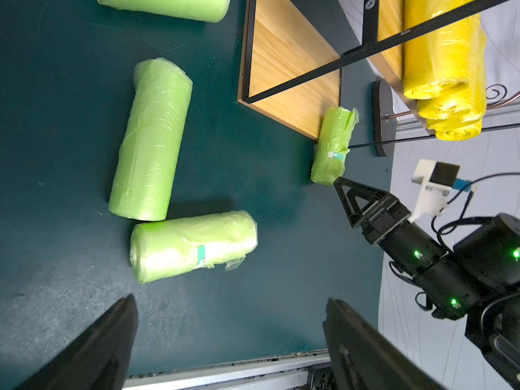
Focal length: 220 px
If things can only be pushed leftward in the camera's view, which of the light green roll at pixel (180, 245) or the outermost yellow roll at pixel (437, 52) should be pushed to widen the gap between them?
The light green roll.
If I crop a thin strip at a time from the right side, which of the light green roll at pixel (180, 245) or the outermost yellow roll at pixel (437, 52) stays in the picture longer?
The light green roll.
